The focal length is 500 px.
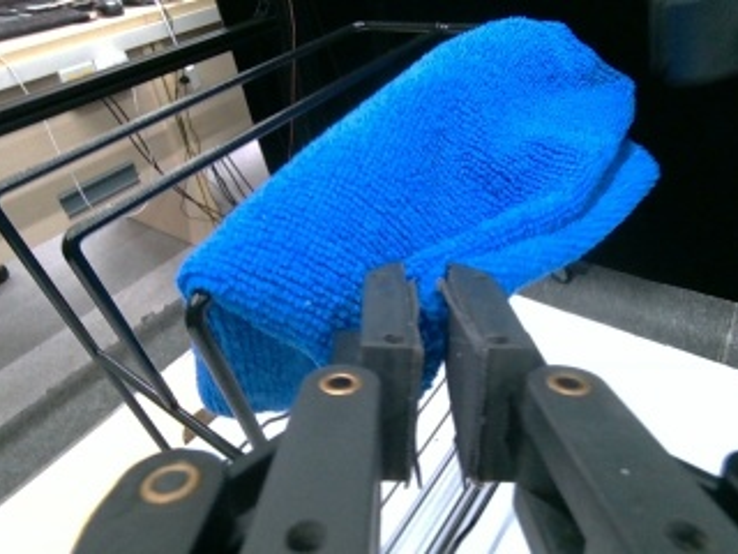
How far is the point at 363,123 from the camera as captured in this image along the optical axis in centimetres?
13.3

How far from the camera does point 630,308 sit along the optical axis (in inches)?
49.84

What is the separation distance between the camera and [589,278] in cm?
137.4

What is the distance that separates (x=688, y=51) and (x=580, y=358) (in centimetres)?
30.9

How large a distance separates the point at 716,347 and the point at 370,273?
131.0cm

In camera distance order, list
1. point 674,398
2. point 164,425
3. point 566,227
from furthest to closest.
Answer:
point 164,425, point 674,398, point 566,227

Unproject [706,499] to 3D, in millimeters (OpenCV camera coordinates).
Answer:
(32, 21, 47)

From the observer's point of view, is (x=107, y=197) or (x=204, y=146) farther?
(x=204, y=146)

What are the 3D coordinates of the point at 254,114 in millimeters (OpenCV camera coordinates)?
(-319, -456, 1403)

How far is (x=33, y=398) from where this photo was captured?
4.190ft

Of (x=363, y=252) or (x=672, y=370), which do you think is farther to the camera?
(x=672, y=370)

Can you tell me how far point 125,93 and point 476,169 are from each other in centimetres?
134.0

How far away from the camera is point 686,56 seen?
0.14m

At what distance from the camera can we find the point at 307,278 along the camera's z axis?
3.95 inches

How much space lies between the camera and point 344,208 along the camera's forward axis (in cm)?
11.2

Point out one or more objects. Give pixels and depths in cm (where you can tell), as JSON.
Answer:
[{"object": "blue cloth", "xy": [462, 162], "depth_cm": 13.5}, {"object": "black wire rack", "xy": [33, 264]}]

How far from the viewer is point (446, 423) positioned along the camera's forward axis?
14.78 inches

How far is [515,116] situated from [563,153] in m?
0.02
